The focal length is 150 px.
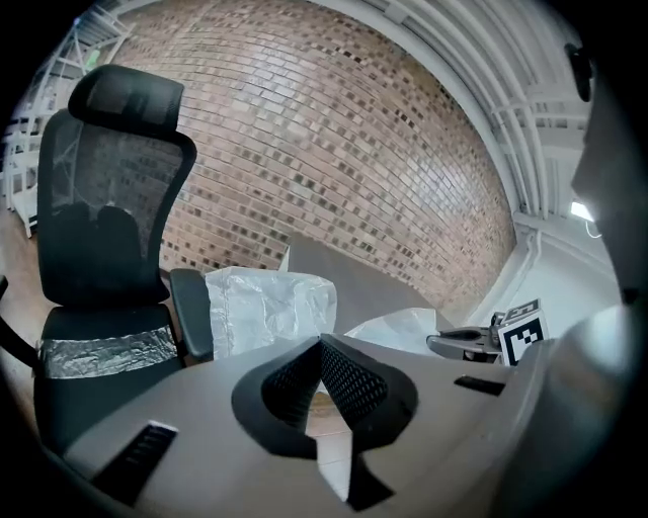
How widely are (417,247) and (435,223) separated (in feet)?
0.836

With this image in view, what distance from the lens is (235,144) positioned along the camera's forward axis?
626mm

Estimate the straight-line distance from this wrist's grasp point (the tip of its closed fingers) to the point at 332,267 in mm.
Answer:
597

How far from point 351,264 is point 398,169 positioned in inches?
26.78

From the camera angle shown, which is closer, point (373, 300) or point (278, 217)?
point (373, 300)

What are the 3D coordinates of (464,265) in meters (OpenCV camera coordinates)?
(1.607, 0.083, 1.380)

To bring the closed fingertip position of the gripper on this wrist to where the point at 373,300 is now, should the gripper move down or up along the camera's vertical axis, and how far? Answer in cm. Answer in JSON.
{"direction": "down", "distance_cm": 12.6}

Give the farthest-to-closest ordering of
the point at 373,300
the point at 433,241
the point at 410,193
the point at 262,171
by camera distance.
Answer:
1. the point at 433,241
2. the point at 410,193
3. the point at 262,171
4. the point at 373,300

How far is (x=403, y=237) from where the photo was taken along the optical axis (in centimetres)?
105.1

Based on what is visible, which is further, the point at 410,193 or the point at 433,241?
the point at 433,241

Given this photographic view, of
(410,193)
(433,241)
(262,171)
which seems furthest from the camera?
(433,241)

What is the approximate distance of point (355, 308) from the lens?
49.6 centimetres

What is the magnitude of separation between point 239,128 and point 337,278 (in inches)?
35.90

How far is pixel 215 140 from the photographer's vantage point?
0.591 m

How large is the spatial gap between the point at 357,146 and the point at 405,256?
0.865 meters

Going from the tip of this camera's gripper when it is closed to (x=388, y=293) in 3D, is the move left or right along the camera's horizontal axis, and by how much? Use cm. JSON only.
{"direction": "right", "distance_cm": 34.6}

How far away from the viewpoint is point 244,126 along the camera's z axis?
0.595 metres

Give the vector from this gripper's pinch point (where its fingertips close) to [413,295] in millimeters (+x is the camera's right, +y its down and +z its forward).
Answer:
(655, 224, 903)

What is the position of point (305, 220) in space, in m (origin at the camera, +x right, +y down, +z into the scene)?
(-0.107, -0.225, 0.874)

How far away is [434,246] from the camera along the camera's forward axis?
1157 mm

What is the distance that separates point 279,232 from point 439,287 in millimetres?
1690

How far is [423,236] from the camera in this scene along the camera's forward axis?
1.087 meters

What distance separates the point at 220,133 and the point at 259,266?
81.9cm

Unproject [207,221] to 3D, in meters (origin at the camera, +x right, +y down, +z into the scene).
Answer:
(-0.690, -0.222, 0.764)

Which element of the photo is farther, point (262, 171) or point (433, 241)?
point (433, 241)

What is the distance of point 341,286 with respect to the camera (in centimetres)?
58.0

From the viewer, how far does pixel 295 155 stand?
71.2 centimetres
